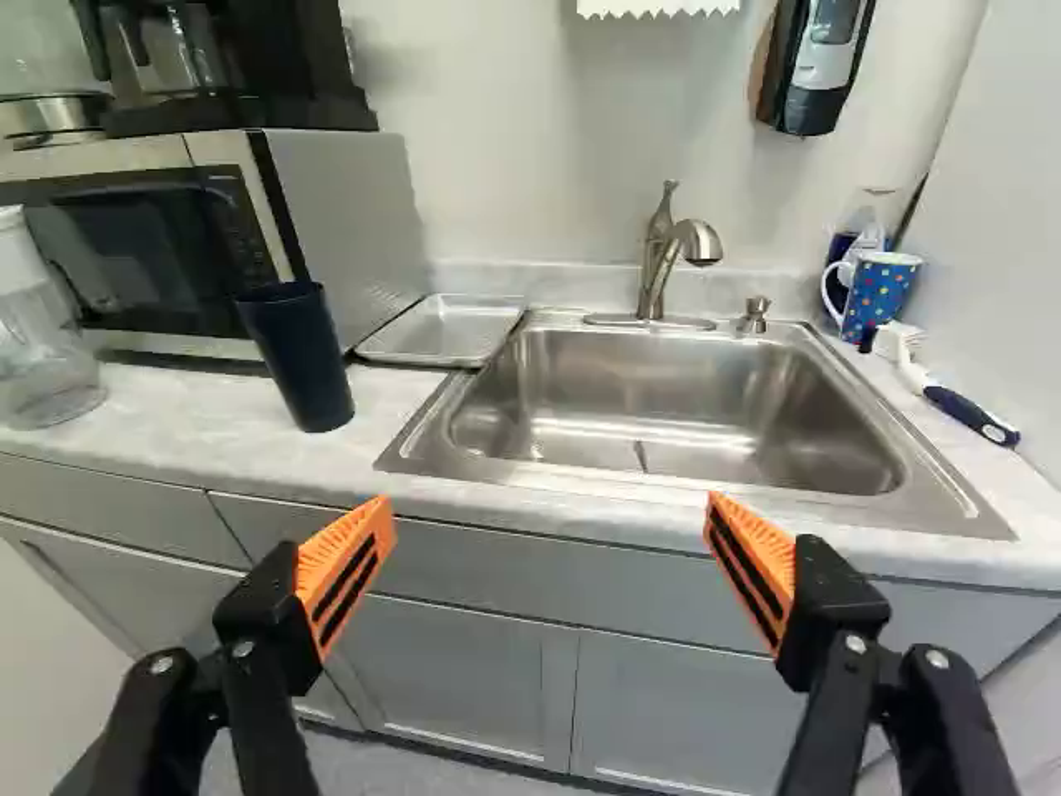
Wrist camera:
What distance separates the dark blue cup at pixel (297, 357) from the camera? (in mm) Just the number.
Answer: 436
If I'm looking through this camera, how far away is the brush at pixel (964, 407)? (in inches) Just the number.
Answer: 18.9
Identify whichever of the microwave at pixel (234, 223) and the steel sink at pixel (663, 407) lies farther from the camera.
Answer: steel sink
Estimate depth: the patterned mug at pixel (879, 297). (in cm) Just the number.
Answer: 63.2
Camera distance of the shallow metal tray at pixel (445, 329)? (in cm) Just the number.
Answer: 77.3
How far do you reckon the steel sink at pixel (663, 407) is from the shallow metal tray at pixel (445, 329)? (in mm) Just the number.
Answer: 465
